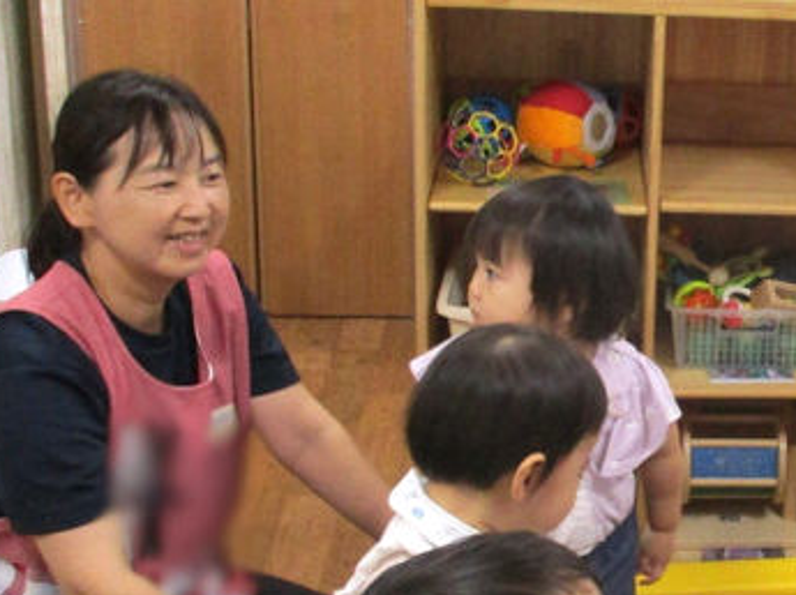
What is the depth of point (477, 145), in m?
2.316
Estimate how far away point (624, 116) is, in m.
2.461
